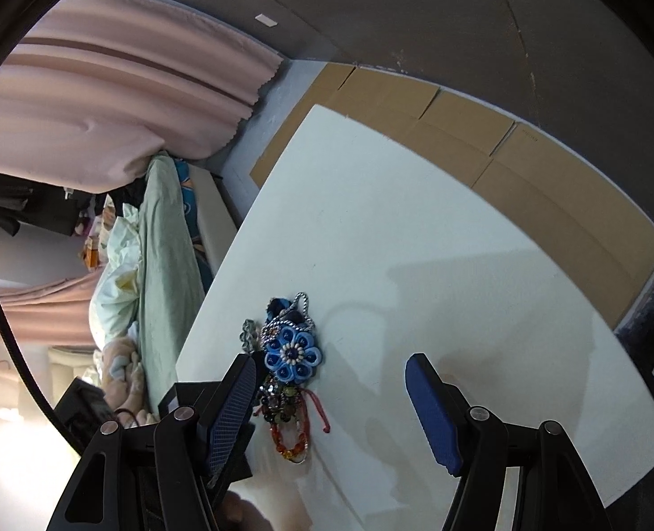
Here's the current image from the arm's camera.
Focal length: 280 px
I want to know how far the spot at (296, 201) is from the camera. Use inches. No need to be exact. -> 9
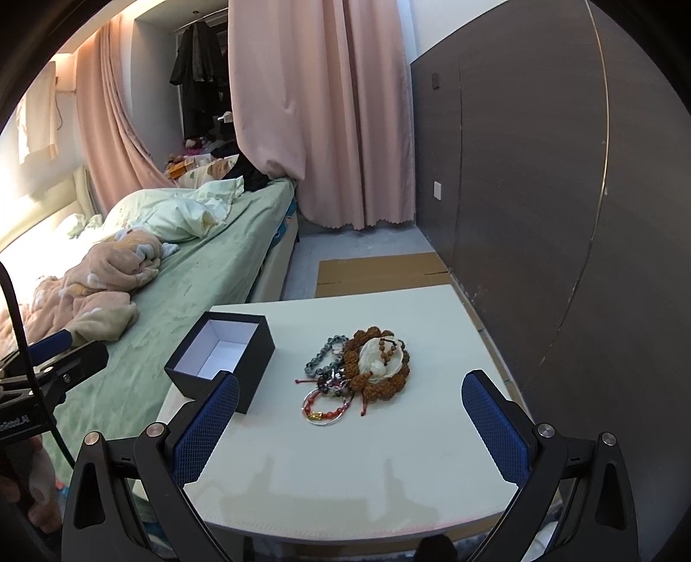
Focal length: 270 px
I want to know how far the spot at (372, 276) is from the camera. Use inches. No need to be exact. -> 52
